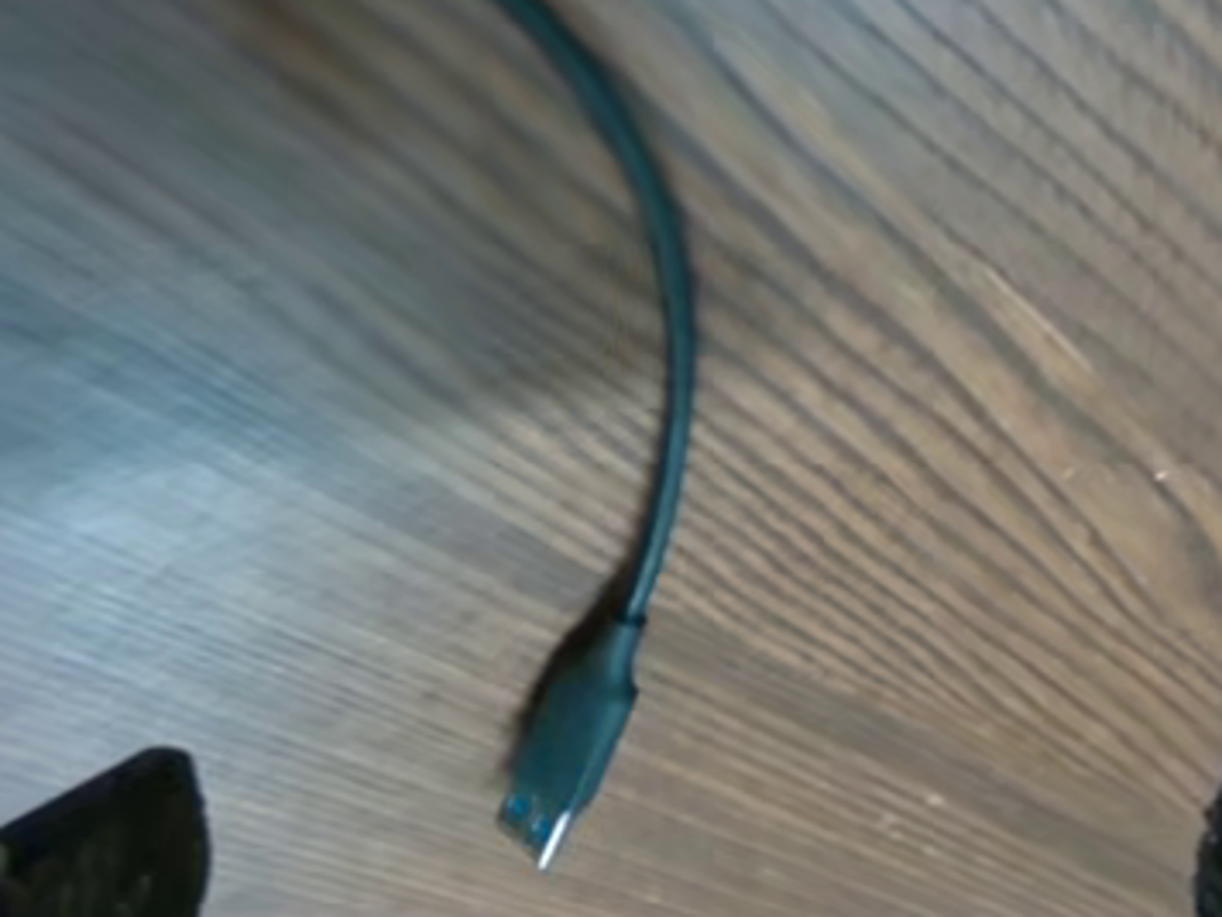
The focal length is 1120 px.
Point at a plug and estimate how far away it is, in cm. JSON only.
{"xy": [588, 692], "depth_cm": 17.6}
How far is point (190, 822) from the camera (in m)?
0.093
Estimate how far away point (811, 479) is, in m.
0.173
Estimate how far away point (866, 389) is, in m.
0.166
